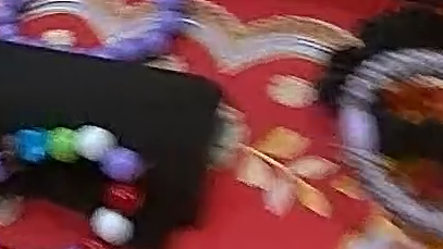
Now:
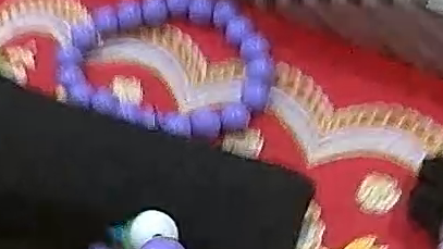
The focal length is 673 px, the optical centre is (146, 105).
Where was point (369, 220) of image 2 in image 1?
[285, 114]
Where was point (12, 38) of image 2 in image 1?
out of view
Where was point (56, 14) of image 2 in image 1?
out of view
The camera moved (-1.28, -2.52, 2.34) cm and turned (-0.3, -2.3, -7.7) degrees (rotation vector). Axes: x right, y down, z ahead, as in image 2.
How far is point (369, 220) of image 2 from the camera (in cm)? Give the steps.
Match in image 1: (285, 114)
Lens distortion: too large to triangulate
Depth by eye: about 18.6 cm
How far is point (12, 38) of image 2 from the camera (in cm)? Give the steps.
Match in image 1: out of view, so can't triangulate
Depth by eye: about 25.4 cm
